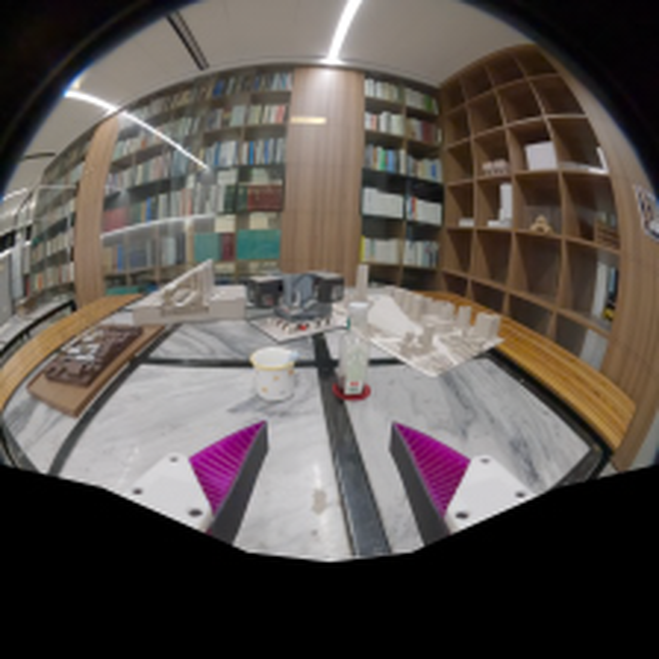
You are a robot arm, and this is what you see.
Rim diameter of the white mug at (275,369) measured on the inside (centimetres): 9
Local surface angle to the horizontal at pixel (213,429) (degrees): 0
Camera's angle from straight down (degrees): 69
